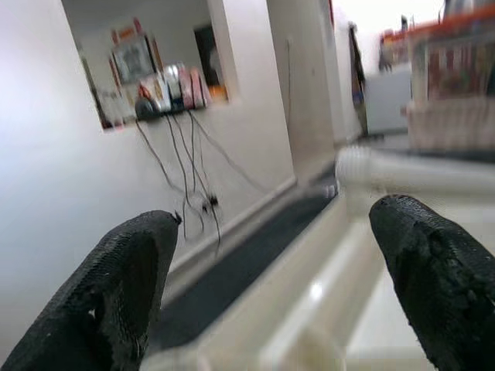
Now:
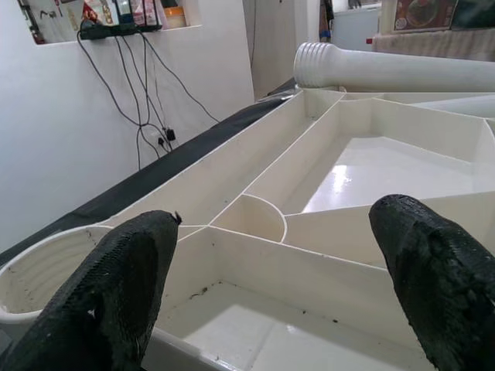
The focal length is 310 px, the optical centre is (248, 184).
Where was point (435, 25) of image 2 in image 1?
[470, 94]
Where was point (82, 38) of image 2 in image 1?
[139, 119]
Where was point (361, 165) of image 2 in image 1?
hidden
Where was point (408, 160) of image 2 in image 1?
hidden
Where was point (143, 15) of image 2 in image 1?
[191, 96]
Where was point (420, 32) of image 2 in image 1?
[455, 102]
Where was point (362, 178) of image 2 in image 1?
hidden
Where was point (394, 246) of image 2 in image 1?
on the gripper
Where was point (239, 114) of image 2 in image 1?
[286, 210]
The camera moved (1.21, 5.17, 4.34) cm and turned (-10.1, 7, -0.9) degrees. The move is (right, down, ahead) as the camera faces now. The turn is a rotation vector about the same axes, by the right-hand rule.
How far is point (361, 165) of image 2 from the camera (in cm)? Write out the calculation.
Same point in image 1: hidden, so can't triangulate
Estimated depth ≈ 23.1 cm
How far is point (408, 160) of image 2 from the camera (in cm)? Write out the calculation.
Same point in image 1: hidden, so can't triangulate
Estimated depth ≈ 22.9 cm
